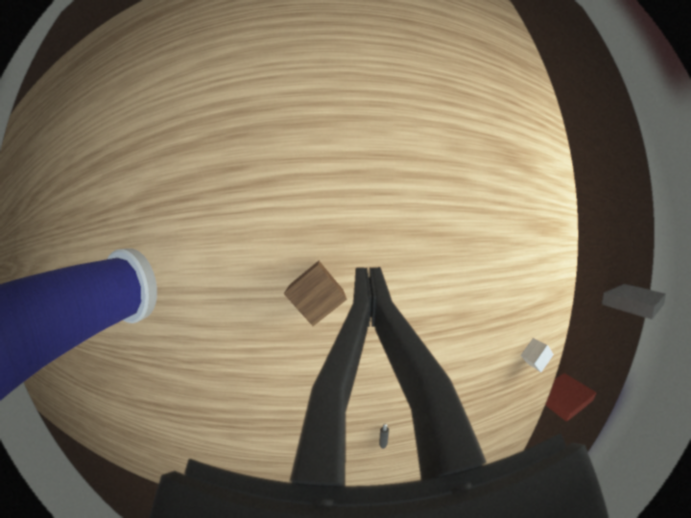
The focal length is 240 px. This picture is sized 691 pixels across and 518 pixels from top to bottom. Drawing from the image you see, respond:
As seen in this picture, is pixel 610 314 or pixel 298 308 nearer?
pixel 298 308

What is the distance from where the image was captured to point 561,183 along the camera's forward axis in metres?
0.26

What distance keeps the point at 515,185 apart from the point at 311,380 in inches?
13.73

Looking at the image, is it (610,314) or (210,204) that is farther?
(610,314)

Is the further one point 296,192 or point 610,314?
point 610,314

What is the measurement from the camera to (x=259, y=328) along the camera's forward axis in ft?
0.78

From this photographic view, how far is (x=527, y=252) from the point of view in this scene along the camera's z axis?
0.857 feet

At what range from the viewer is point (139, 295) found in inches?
7.81

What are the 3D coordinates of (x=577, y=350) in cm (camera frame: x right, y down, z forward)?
(185.5, 73.4, 120.2)

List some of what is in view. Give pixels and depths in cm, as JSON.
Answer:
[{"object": "plug", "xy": [384, 435], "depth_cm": 25.5}, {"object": "block", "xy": [315, 294], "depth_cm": 20.1}, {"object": "cube", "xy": [536, 354], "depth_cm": 25.2}]

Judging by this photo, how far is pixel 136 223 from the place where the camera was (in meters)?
0.21

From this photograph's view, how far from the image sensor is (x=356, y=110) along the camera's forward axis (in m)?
0.22

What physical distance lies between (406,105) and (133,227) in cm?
35.0

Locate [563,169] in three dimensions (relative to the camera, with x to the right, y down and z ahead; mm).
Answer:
(351, -144, 258)

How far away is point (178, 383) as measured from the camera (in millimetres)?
235

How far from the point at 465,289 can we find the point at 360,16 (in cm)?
38.2

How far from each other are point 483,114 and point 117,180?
0.48 m

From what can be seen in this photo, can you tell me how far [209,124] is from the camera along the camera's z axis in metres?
0.21
